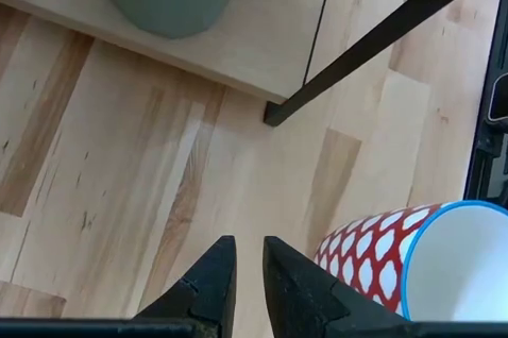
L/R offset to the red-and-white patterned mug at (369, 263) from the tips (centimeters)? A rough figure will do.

6 cm right

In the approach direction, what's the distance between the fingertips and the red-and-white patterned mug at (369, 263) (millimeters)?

around 55 mm

